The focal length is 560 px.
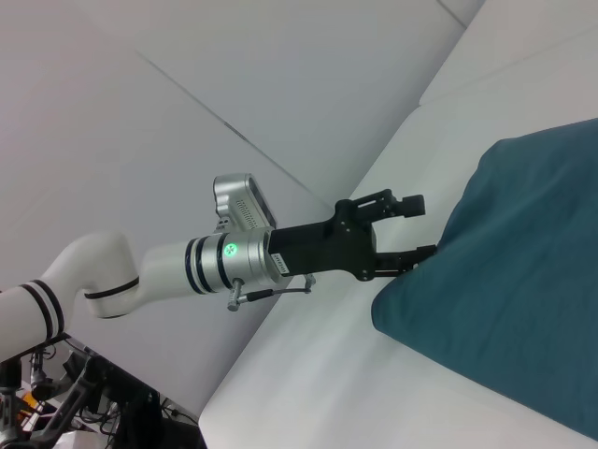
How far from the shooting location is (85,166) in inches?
32.97

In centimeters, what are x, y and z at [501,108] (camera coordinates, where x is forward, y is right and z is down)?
(63.1, 21.8, -13.2)

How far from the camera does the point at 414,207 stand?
502 mm

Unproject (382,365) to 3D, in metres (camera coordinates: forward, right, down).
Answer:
(0.483, 0.067, 0.118)

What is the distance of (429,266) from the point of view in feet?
1.658

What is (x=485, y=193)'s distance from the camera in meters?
0.508

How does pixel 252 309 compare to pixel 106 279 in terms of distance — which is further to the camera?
pixel 252 309

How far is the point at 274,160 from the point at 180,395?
0.392m

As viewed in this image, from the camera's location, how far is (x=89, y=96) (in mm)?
844

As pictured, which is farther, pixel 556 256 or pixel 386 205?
pixel 386 205

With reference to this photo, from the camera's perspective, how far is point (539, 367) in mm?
329

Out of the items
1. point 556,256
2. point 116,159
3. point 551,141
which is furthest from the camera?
point 116,159

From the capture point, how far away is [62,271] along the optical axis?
53.0cm

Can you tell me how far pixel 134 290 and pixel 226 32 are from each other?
0.501 meters

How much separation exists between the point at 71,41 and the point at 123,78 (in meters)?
0.087

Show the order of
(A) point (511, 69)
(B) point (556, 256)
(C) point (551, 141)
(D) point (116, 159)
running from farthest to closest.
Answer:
(D) point (116, 159) → (A) point (511, 69) → (C) point (551, 141) → (B) point (556, 256)

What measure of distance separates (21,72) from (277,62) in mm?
380

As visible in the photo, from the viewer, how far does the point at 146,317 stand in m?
0.847

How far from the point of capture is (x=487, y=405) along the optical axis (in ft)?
1.146

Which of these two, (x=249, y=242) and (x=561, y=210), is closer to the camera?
(x=561, y=210)

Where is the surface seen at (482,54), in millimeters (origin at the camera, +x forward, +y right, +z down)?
(812, 254, -245)

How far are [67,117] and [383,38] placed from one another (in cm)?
52.3

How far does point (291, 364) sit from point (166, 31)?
0.544m
